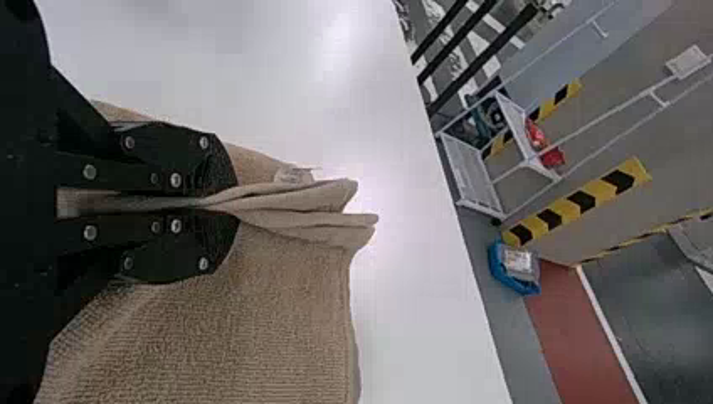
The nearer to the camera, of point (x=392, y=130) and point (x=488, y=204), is point (x=392, y=130).
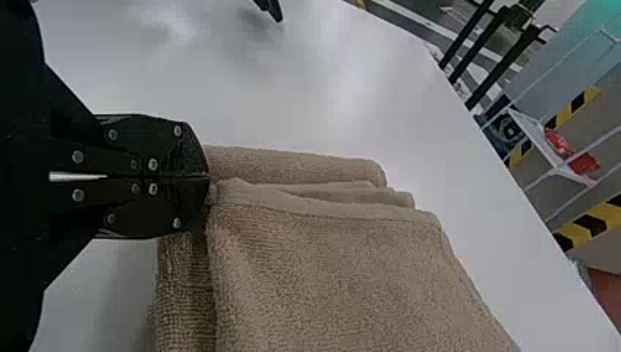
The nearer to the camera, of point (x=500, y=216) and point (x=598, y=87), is point (x=500, y=216).
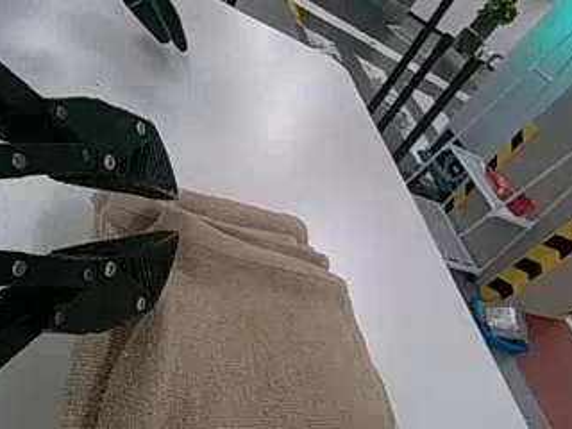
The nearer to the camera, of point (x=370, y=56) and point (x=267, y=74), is point (x=267, y=74).
